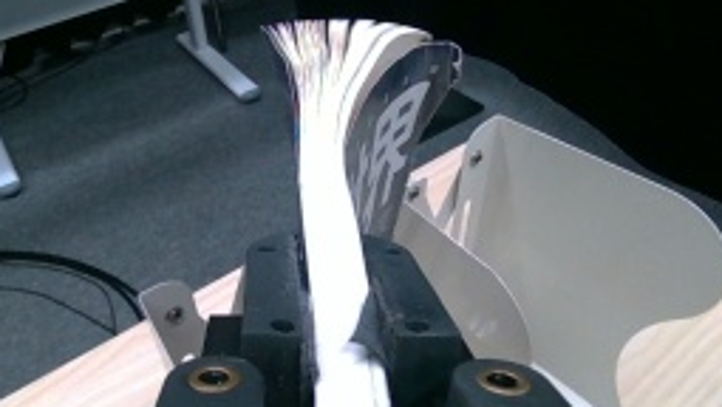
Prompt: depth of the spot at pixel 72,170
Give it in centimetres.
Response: Around 166.1 centimetres.

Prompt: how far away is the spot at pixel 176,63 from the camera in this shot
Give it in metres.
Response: Roughly 2.129 metres from the viewpoint.

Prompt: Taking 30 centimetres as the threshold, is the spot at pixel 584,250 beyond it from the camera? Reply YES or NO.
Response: YES

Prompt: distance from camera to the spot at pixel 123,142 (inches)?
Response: Its depth is about 69.4 inches.

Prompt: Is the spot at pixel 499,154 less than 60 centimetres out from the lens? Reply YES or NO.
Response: YES

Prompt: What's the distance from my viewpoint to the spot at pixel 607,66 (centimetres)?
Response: Roughly 139.7 centimetres.

